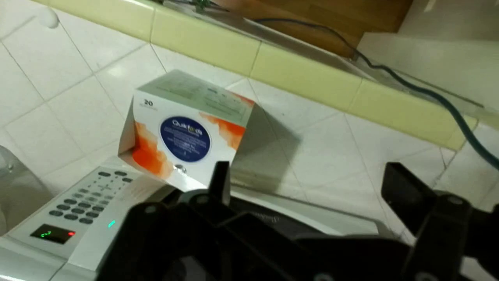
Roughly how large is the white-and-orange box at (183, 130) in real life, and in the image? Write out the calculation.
Physical size: about 13.2 cm
Endpoints: (129, 109), (235, 152)
Apparent size = sqrt((235 - 129)^2 + (152 - 109)^2) = 114 px
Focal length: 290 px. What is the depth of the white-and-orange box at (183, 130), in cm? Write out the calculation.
Depth = focal length * physical size / apparent size = 290 * 13.2 / 114 = 33.6 cm
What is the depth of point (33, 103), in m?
0.482
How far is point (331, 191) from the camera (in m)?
0.484
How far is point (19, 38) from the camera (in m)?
0.441
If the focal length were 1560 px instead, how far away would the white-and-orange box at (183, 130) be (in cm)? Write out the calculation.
Depth = focal length * physical size / apparent size = 1560 * 13.2 / 114 = 180.6 cm
